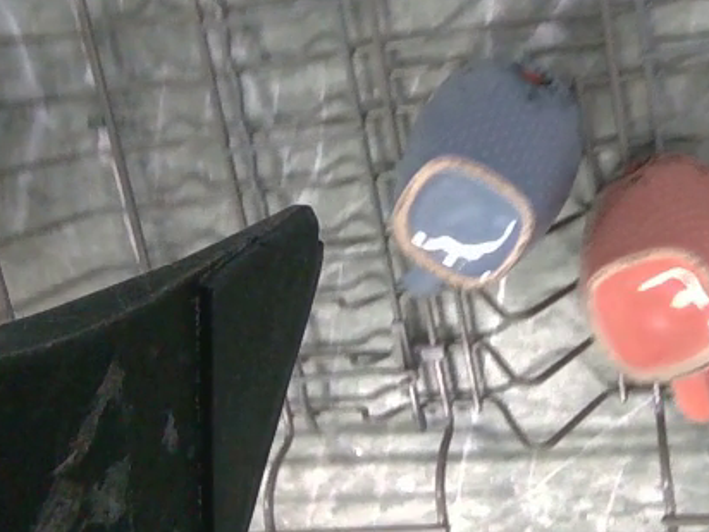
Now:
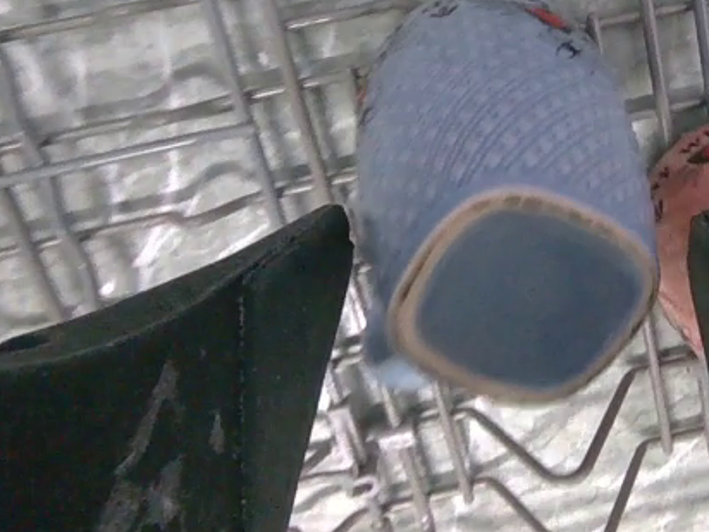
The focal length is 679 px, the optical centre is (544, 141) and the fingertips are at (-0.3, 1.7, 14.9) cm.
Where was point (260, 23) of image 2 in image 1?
[375, 70]
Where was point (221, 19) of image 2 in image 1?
[353, 67]
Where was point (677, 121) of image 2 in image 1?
[634, 153]
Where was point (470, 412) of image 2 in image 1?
[486, 346]
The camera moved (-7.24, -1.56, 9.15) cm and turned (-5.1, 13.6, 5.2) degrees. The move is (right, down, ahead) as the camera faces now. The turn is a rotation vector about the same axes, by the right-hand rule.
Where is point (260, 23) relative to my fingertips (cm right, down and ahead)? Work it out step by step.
In image 1: (375, 70)
Lens distortion: small
Corrected for the turn = (375, 70) rotated by (5.1, -13.6, -5.2) degrees = (176, 23)
Shift in x = 176 - 260 = -84 px
Pixels from centre = 176 - 544 = -368 px
Depth = (focal length · move right - pixels from centre · move ahead) / shift = (679 · (-7.24) - (-368) · 9.15) / (-84) = (-4915.96 - (-3367.2)) / (-84) = -1548.76 / (-84) = 18.4 cm
Right of the camera = (x - centre x) · depth / focal length = (260 - 544) · 18.4 / 679 = -7.7 cm
Down from the camera = (y - centre y) · depth / focal length = (23 - 141) · 18.4 / 679 = -3.2 cm
Offset = (right, down, depth) - fingertips = (-7.7, -3.2, 18.4) - (-0.3, 1.7, 14.9) = (-7.4, -4.9, 3.5) cm
Would closing now pinch that exact spot? no
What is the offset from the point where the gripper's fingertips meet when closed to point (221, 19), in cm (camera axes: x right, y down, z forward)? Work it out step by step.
In image 1: (353, 67)
Lens distortion: small
Corrected for the turn = (353, 67) rotated by (5.1, -13.6, -5.2) degrees = (149, 21)
Shift in x = 149 - 221 = -72 px
Pixels from centre = 149 - 544 = -395 px
Depth = (focal length · move right - pixels from centre · move ahead) / shift = (679 · (-7.24) - (-395) · 9.15) / (-72) = (-4915.96 - (-3614.25)) / (-72) = -1301.71 / (-72) = 18.1 cm
Right of the camera = (x - centre x) · depth / focal length = (221 - 544) · 18.1 / 679 = -8.6 cm
Down from the camera = (y - centre y) · depth / focal length = (19 - 141) · 18.1 / 679 = -3.3 cm
Offset = (right, down, depth) - fingertips = (-8.6, -3.3, 18.1) - (-0.3, 1.7, 14.9) = (-8.3, -5.0, 3.2) cm
Would closing now pinch that exact spot? no
